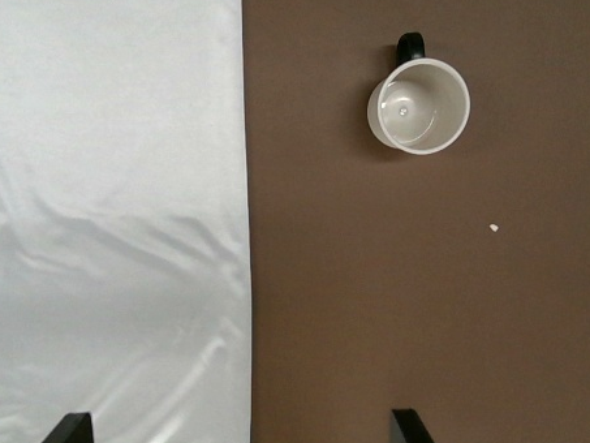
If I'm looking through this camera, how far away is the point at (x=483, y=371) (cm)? 66.4 cm
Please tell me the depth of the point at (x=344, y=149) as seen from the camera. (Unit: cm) 61.1 cm
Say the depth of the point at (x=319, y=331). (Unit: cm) 64.8 cm
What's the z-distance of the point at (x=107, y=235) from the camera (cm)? 61.6 cm
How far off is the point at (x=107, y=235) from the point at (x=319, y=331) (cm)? 29.4 cm
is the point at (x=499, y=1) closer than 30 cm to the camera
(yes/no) no
